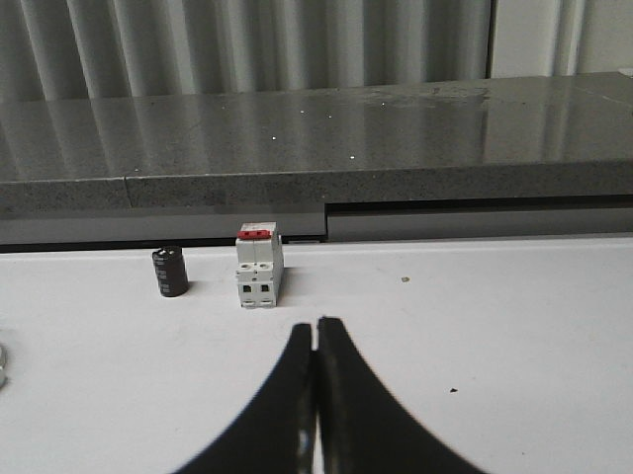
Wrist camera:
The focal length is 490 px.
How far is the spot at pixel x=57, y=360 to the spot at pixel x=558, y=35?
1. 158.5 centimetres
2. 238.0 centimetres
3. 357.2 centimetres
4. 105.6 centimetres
4
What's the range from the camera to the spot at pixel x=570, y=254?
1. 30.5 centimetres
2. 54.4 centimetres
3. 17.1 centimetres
2
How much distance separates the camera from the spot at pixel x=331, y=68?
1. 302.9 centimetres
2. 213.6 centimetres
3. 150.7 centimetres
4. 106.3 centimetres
4
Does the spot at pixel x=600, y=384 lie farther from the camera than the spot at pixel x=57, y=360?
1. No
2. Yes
1
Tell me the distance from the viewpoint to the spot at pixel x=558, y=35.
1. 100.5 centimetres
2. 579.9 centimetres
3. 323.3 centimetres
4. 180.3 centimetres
1
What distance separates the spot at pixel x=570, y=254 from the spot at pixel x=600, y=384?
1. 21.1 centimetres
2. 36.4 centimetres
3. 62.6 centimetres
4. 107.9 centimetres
1
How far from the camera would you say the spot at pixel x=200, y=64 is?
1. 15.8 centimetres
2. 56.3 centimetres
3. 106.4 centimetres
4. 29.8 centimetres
3
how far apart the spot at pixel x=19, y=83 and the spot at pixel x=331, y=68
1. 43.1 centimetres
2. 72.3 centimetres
2
